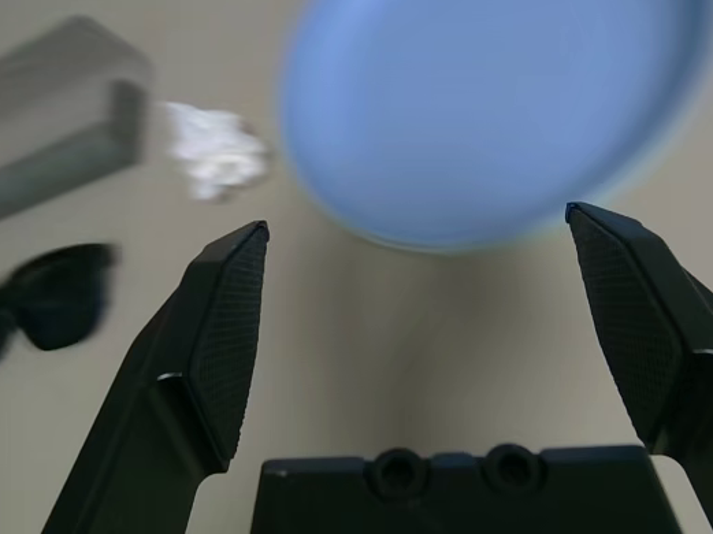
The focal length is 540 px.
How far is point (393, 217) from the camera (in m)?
0.24
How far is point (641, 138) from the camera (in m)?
0.21
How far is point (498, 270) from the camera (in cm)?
23.0
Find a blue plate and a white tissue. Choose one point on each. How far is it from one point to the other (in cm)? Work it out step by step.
Blue plate: at (513, 33), depth ≈ 25.6 cm
White tissue: at (222, 158), depth ≈ 28.3 cm
Difference in the image plane ≈ 15.7 cm
Depth difference = 28.3 − 25.6 = 2.7 cm
Distance = √(difference in the image plane² + depth difference²) = √(15.7² + 2.7²) = 15.9 cm
